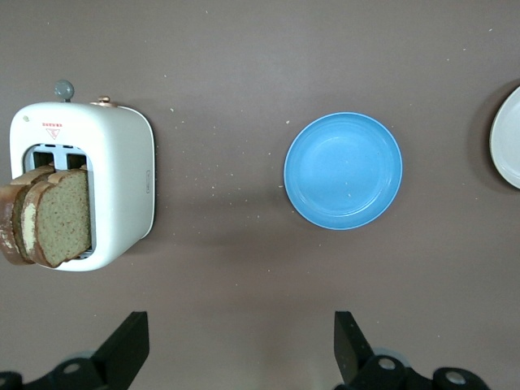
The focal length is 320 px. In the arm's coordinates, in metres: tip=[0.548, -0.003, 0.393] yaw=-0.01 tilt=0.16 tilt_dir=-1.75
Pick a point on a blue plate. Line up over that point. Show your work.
Blue plate: at (344, 162)
Spot straight below the gripper: (262, 177)
Offset right in the image: about 0.140 m
Offset up in the image: about 0.026 m
Image right, in the arm's axes = (cos(yaw), sin(yaw)) = (cos(-0.01), sin(-0.01)) = (1.000, -0.010)
Image up, in the arm's axes = (-sin(yaw), cos(yaw)) = (0.010, 1.000)
Move = offset right * image right + offset up * image up = 0.140 * (1.000, -0.010) + 0.026 * (0.010, 1.000) = (0.140, 0.025) m
New position = tip + move = (0.548, -0.003) + (0.140, 0.025) = (0.688, 0.022) m
Distance to move = sqrt(0.140^2 + 0.025^2) = 0.142 m
Lined up before the move (within 0.02 m)? 0.142 >= 0.02, so no
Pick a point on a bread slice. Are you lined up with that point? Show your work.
Bread slice: at (57, 210)
Spot straight below the gripper: (262, 177)
Offset right in the image: about -0.232 m
Offset up in the image: about 0.003 m
Image right, in the arm's axes = (cos(yaw), sin(yaw)) = (cos(-0.01), sin(-0.01)) = (1.000, -0.010)
Image up, in the arm's axes = (-sin(yaw), cos(yaw)) = (0.010, 1.000)
Move = offset right * image right + offset up * image up = -0.232 * (1.000, -0.010) + 0.003 * (0.010, 1.000) = (-0.232, 0.005) m
New position = tip + move = (0.548, -0.003) + (-0.232, 0.005) = (0.316, 0.002) m
Distance to move = sqrt((-0.232)^2 + 0.005^2) = 0.232 m
Lined up (within 0.02 m)? 0.232 >= 0.02, so no
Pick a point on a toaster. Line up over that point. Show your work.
Toaster: at (103, 136)
Spot straight below the gripper: (262, 177)
Offset right in the image: about -0.193 m
Offset up in the image: about 0.083 m
Image right, in the arm's axes = (cos(yaw), sin(yaw)) = (cos(-0.01), sin(-0.01)) = (1.000, -0.010)
Image up, in the arm's axes = (-sin(yaw), cos(yaw)) = (0.010, 1.000)
Move = offset right * image right + offset up * image up = -0.193 * (1.000, -0.010) + 0.083 * (0.010, 1.000) = (-0.192, 0.085) m
New position = tip + move = (0.548, -0.003) + (-0.192, 0.085) = (0.356, 0.082) m
Distance to move = sqrt((-0.192)^2 + 0.085^2) = 0.210 m
Lined up before the move (within 0.02 m)? 0.210 >= 0.02, so no
